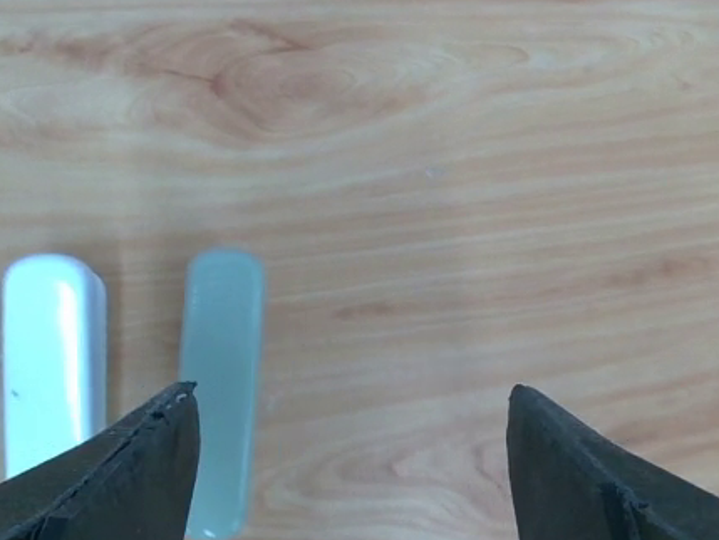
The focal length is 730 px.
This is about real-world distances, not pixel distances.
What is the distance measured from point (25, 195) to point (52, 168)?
15 mm

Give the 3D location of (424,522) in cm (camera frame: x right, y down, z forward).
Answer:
(2.8, 10.8, 30.2)

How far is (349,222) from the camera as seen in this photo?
0.321 m

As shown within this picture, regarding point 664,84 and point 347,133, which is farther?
point 664,84

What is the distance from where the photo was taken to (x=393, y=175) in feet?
1.080

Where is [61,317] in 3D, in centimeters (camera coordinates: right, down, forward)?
(-10.0, 1.6, 24.1)

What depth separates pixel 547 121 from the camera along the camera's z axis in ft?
1.154

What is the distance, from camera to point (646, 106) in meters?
0.366

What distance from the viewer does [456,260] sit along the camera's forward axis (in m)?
0.328

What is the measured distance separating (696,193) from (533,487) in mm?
287

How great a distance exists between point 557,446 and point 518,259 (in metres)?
0.231

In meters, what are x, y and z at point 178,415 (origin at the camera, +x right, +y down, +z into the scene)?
(-0.032, 0.026, 0.128)

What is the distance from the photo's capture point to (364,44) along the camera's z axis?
1.111ft

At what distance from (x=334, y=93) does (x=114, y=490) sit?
262 mm

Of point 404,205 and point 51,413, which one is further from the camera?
point 404,205

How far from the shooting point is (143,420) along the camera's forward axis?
4.65 inches

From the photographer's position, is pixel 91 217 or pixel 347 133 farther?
pixel 347 133

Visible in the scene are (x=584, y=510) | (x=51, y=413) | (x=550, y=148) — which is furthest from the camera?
(x=550, y=148)

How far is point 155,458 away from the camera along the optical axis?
11.2 centimetres

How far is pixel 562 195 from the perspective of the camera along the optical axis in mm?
346

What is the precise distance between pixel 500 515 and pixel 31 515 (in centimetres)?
26.3

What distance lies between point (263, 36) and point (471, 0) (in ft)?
0.338

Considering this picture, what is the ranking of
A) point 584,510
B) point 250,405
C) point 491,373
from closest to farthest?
point 584,510 → point 250,405 → point 491,373
